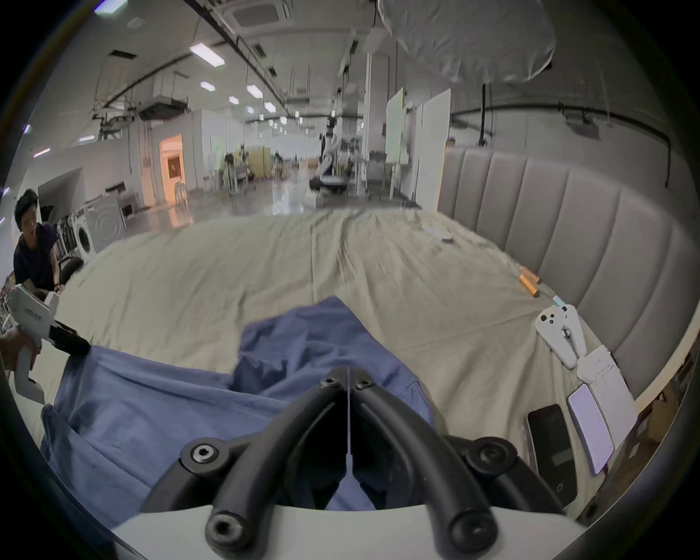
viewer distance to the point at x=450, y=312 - 33.5 cm
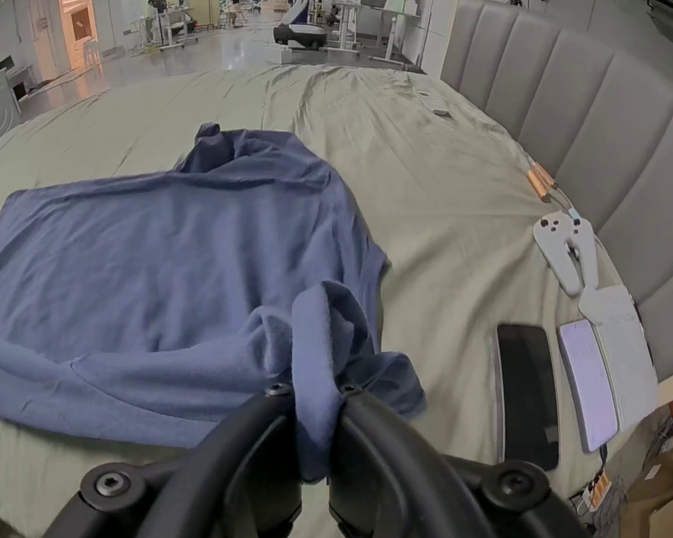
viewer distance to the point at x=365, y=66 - 262.0 cm
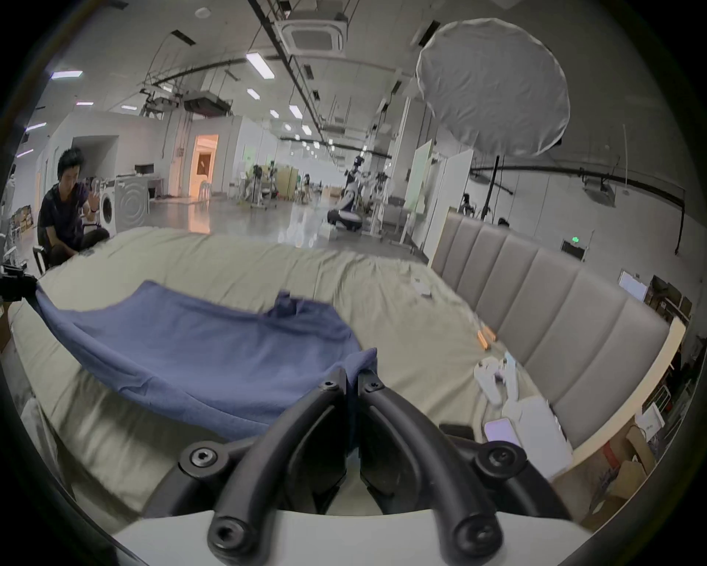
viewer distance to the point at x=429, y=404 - 33.9 cm
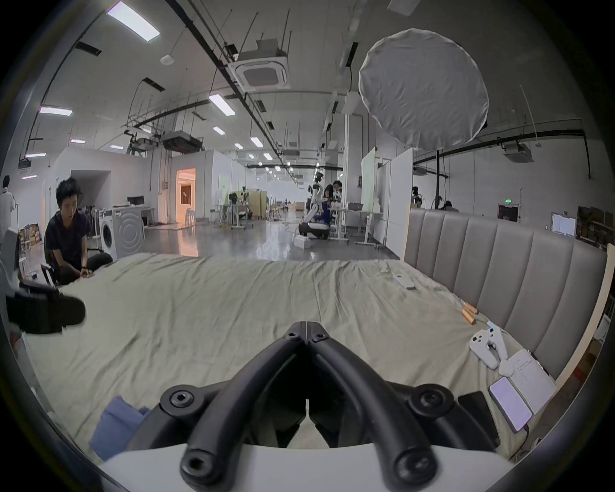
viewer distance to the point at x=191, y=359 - 30.8 cm
